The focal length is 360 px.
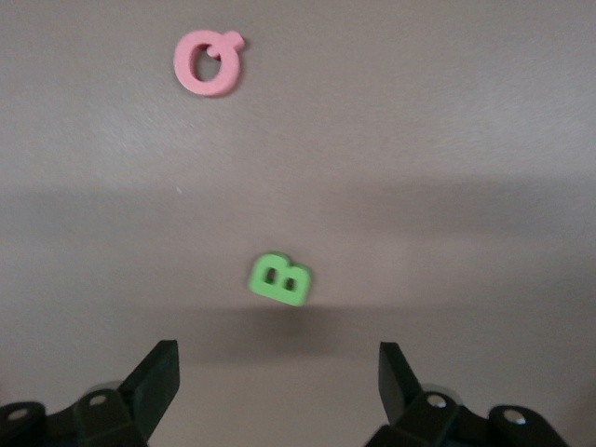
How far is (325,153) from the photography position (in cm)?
19.8

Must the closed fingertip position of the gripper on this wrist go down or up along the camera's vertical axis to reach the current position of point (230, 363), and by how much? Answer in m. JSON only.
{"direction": "down", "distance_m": 0.022}

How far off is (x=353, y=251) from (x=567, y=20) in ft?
0.523

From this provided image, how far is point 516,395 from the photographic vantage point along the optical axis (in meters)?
0.215

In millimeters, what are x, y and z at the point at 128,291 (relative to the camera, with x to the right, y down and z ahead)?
(-105, 38, 218)

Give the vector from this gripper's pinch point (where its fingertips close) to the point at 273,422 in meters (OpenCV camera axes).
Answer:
(-0.007, 0.061, 0.062)

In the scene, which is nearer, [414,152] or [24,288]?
[414,152]

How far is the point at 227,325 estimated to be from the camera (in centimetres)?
21.7

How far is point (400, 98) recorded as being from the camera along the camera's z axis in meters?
0.191

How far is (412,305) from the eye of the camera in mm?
209

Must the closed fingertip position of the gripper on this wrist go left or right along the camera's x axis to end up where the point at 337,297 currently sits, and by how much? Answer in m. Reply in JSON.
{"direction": "right", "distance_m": 0.032}

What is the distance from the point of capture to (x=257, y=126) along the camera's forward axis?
197mm

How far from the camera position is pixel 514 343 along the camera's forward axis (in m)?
0.209

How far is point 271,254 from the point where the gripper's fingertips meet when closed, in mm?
60

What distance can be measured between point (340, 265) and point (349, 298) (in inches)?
0.80

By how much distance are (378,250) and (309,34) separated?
0.122m

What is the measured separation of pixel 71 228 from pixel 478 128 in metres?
0.238

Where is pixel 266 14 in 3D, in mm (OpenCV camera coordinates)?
(-18, -112, 188)

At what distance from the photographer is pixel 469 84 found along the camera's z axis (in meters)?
0.188

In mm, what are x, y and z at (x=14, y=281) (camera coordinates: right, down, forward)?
(-177, 33, 221)

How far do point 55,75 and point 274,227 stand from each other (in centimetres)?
14.8

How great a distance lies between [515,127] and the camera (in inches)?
7.48

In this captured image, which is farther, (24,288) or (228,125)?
(24,288)

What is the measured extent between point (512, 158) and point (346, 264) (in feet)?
0.348
